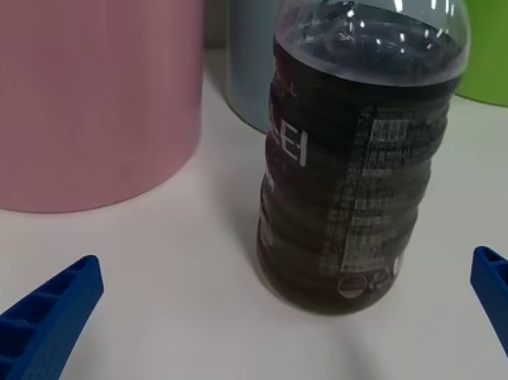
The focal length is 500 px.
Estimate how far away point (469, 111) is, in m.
0.39
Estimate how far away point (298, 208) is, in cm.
19.0
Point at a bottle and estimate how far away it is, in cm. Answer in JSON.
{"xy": [369, 57], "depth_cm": 15.1}
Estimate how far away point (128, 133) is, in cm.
24.9
